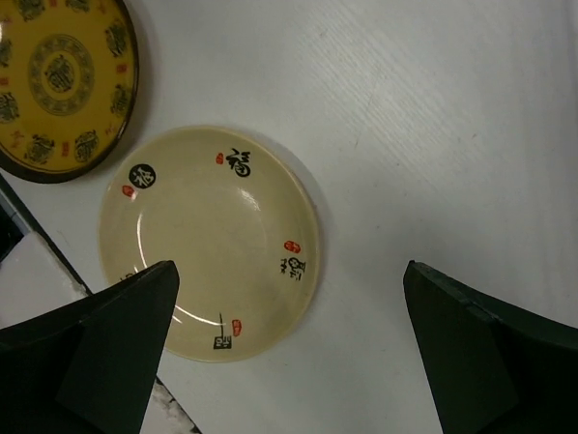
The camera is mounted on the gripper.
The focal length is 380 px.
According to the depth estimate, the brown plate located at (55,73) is 26.4 centimetres from the camera.
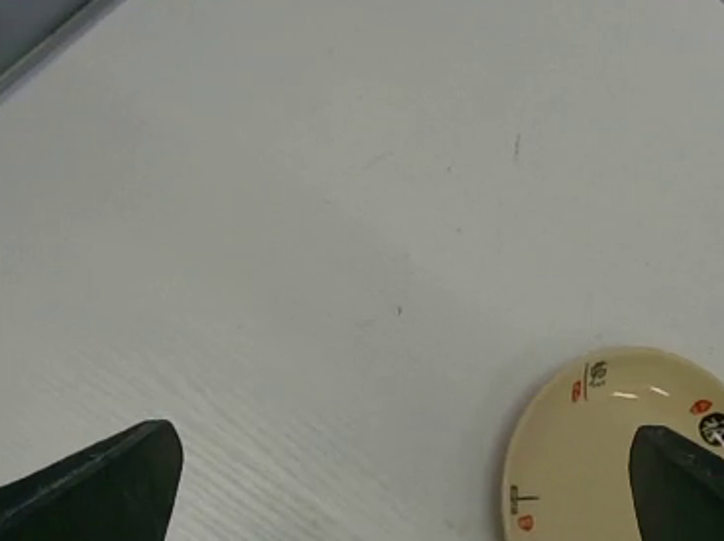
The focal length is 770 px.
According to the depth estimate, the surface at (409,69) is 41.0 centimetres from the camera.
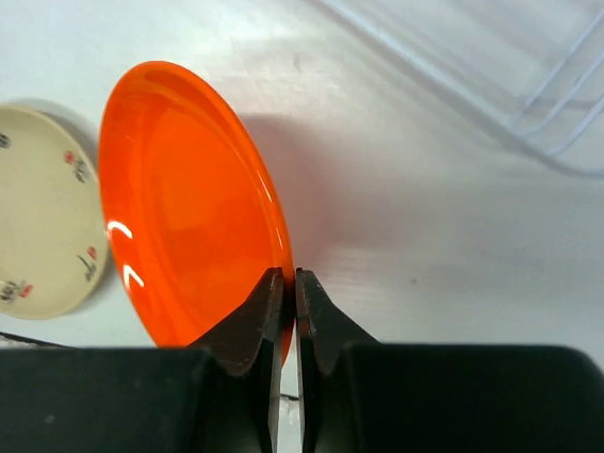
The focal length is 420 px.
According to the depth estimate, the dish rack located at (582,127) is 21.8 centimetres from the camera.
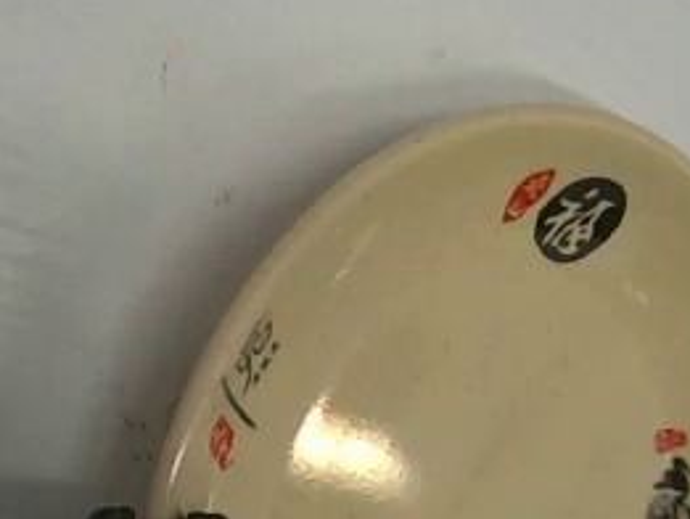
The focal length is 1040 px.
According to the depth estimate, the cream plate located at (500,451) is 18.4 centimetres from the camera.
